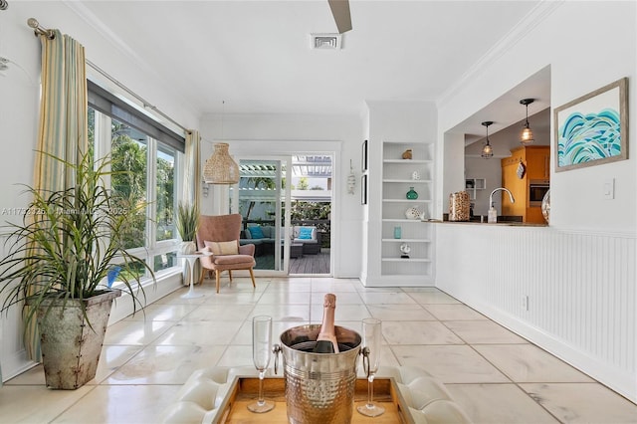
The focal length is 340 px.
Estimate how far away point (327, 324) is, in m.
0.944
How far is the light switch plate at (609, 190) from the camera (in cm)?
209.8
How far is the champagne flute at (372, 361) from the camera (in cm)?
104.9
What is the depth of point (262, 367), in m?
1.066
